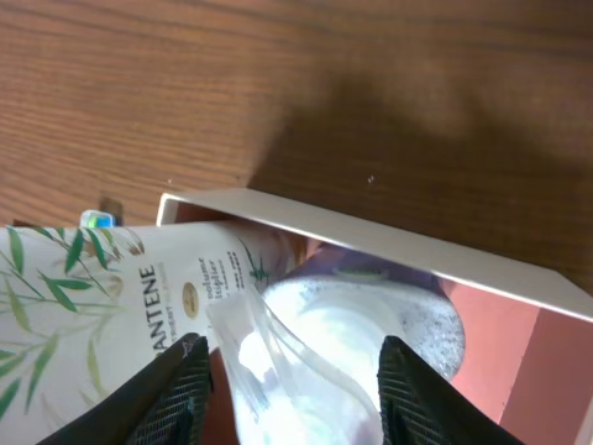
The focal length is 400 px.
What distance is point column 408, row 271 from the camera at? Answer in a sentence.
The distance from the camera to point column 408, row 271 is 16.3 centimetres.
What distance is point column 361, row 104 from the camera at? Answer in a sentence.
The distance from the camera to point column 361, row 104 is 24.1 centimetres.
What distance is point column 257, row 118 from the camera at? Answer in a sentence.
The distance from the camera to point column 257, row 118 is 26.1 centimetres.
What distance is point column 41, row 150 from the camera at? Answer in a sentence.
The distance from the camera to point column 41, row 150 is 31.8 centimetres.
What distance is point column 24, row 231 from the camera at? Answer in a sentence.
The distance from the camera to point column 24, row 231 is 9.9 centimetres.
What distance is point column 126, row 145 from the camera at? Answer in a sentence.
The distance from the camera to point column 126, row 145 is 29.3 centimetres.
